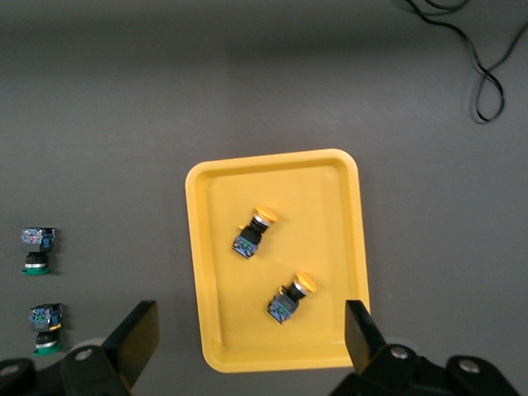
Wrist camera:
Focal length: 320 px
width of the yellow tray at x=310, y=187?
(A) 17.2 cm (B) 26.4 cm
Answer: B
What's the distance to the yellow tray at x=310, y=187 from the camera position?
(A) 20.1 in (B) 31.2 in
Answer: A
